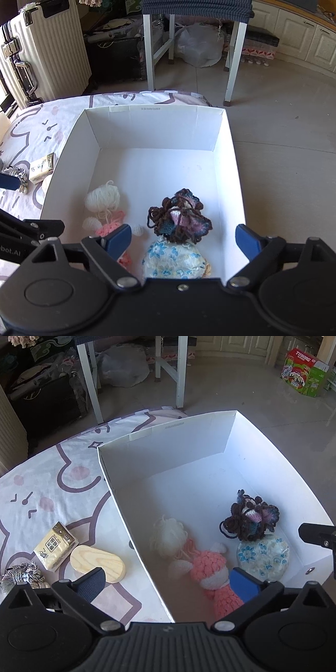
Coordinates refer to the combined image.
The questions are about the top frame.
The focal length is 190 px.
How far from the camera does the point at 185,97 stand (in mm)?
517

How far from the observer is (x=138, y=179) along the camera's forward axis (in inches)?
14.59

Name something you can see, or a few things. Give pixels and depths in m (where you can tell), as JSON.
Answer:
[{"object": "cream suitcase", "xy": [41, 49]}, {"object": "blue-flowered fabric ball", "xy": [173, 261], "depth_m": 0.259}, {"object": "white box", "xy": [155, 108], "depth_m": 0.329}, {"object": "plastic bag", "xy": [196, 46], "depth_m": 0.886}, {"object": "tissue pack", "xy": [42, 167], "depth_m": 0.367}, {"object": "pink crocheted doll", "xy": [106, 228]}]

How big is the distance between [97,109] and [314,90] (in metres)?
1.28

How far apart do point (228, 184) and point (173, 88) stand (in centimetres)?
70.7

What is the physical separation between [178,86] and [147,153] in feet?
1.92

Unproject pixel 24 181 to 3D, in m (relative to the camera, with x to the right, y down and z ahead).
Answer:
(-0.339, 0.025, 0.361)

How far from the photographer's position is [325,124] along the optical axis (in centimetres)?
72.2

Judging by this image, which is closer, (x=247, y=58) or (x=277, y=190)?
(x=277, y=190)

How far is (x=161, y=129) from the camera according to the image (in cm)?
36.8

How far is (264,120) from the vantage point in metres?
0.71

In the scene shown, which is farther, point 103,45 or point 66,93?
point 103,45

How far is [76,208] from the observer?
1.018 ft

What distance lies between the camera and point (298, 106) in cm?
79.3

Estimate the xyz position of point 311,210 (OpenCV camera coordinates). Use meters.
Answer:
(0.460, 0.130, 0.483)

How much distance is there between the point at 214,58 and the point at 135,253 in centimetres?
102.9

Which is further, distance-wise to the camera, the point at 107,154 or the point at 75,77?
the point at 75,77

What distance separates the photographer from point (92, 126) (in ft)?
1.19
